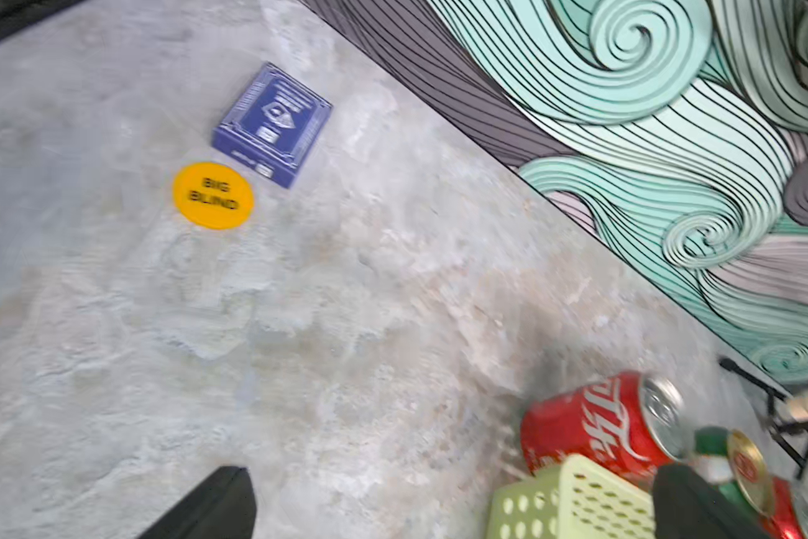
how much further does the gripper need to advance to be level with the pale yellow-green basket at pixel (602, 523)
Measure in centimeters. 12.8 cm
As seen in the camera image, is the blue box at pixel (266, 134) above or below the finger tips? above
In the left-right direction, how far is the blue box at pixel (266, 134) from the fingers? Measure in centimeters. left 13.6 cm
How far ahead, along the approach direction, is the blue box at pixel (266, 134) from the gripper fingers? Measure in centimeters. 24.9 cm
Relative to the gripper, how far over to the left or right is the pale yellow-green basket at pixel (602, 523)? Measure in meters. right 0.112 m
